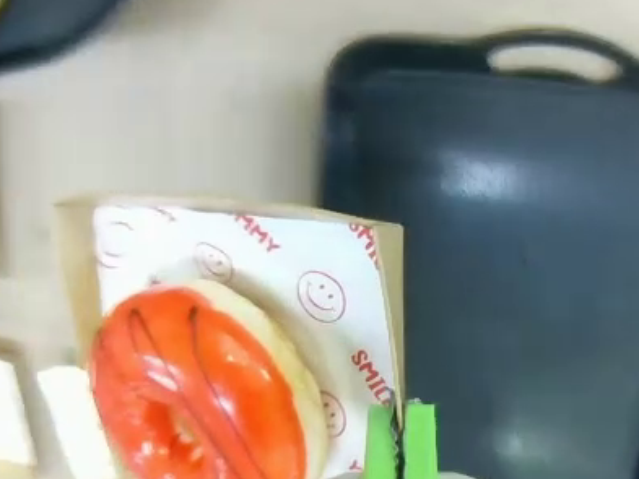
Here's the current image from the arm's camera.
What depth would a depth sensor at the camera report for the point at (x=215, y=439)? I need it in inches. Answer: 6.9 in.
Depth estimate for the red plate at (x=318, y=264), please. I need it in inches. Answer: Not visible.
Find the red donut. Give the pixel, then the depth in inches. Answer: (x=202, y=398), 6.7 in
How far back from the lens is the point at (x=470, y=20)? I need it in inches. Answer: 13.9 in.
